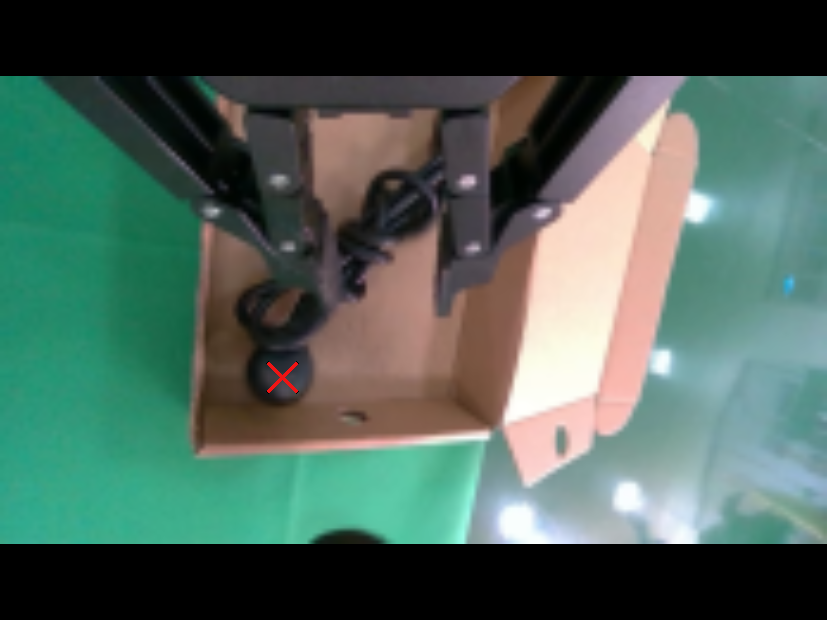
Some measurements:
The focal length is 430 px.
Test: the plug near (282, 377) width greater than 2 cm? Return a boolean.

True

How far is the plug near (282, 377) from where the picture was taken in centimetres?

24 cm

